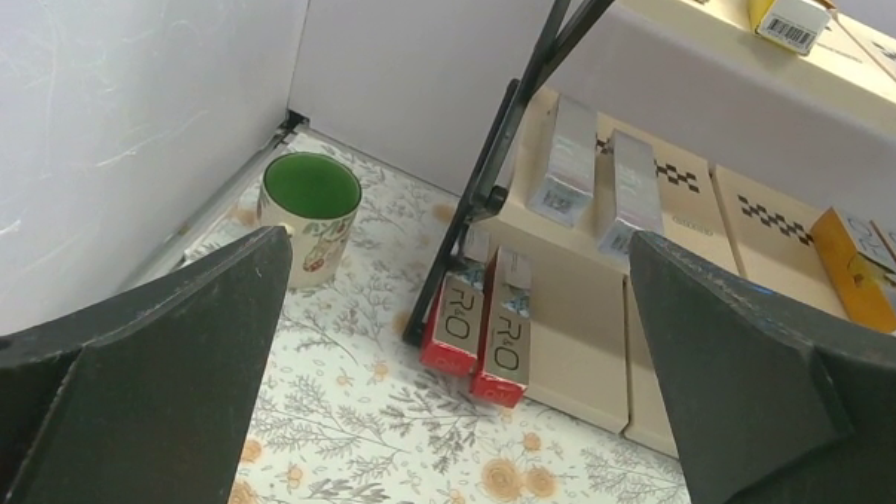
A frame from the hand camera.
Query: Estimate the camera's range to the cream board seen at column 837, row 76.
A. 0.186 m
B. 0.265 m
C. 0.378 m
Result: C
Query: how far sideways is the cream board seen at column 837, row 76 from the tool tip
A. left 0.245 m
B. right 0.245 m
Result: B
